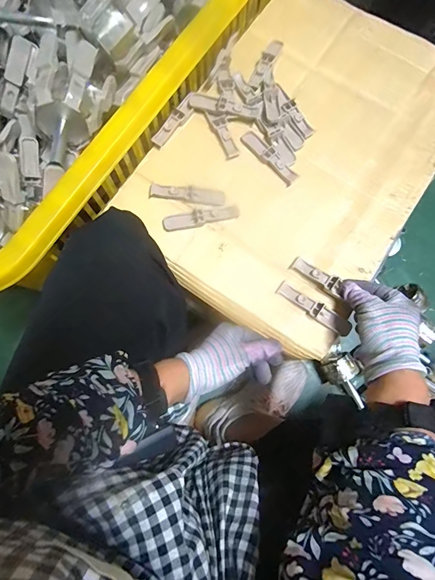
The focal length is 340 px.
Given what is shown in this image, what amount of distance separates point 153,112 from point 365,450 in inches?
15.76

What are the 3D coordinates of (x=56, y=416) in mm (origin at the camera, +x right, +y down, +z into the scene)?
(-141, 110, 294)

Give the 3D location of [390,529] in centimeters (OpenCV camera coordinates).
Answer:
(12.8, 17.7, 24.9)

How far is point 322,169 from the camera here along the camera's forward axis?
0.470m

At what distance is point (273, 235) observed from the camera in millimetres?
446

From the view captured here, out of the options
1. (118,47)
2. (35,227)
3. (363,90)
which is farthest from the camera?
(363,90)

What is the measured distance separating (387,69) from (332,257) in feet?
1.020

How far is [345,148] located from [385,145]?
55mm

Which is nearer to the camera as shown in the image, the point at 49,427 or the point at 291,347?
the point at 49,427

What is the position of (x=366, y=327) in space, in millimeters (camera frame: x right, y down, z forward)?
(157, 40, 355)

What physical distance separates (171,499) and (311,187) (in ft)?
1.332

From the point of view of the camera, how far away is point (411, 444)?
0.280m

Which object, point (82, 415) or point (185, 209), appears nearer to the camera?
point (82, 415)

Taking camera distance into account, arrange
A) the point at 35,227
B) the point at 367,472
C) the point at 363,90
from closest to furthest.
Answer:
the point at 367,472
the point at 35,227
the point at 363,90

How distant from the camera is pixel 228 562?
1.091ft

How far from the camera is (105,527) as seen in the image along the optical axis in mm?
291

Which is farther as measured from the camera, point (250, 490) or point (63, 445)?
point (250, 490)

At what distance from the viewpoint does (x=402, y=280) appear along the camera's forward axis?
70.8cm

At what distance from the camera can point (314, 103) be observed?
0.487 meters

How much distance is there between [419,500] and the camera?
0.257m

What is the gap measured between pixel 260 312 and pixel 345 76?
381 mm

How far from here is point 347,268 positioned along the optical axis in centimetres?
43.6

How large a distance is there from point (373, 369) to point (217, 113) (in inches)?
15.00
